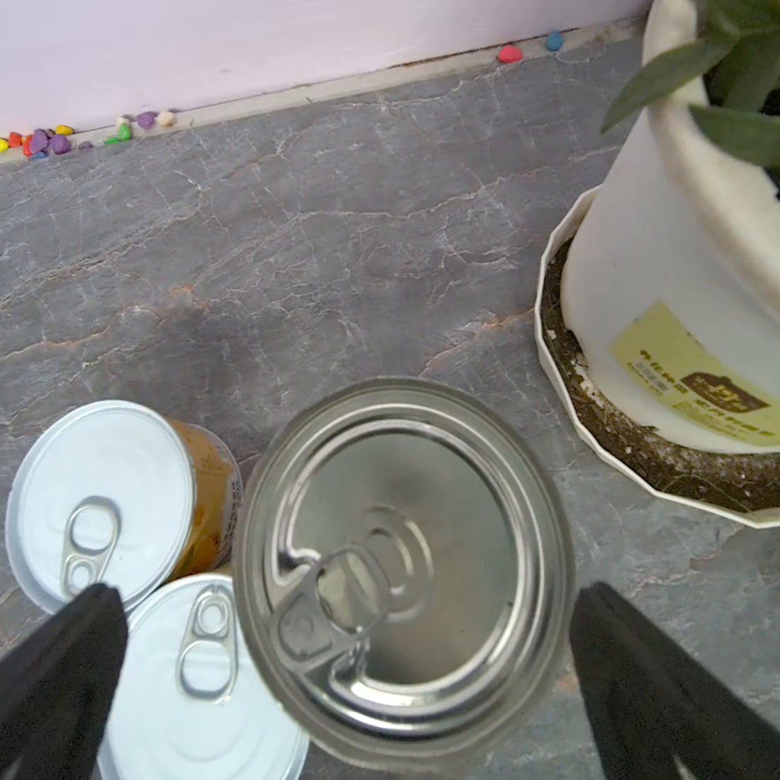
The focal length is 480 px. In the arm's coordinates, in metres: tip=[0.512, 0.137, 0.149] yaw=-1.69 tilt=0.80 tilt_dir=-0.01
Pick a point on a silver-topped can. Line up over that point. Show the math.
Silver-topped can: at (407, 562)
Going straight down, the gripper lands at: (357, 594)
Offset right in the image ≈ 0.012 m
Offset up in the image ≈ 0.008 m
Image right, in the arm's axes = (cos(yaw), sin(yaw)) = (cos(-1.69), sin(-1.69)) = (-0.119, -0.993)
Image up, in the arm's axes = (-sin(yaw), cos(yaw)) = (0.993, -0.119)
Move = offset right × image right + offset up × image up = 0.012 × (-0.119, -0.993) + 0.008 × (0.993, -0.119) = (0.007, -0.013) m
Goal = tip + move = (0.512, 0.137) + (0.007, -0.013) = (0.519, 0.124) m
Length of the move = √(0.007² + (-0.013)²) = 0.015 m
Lined up to begin with (within 0.02 m)? 0.015 < 0.02, so yes
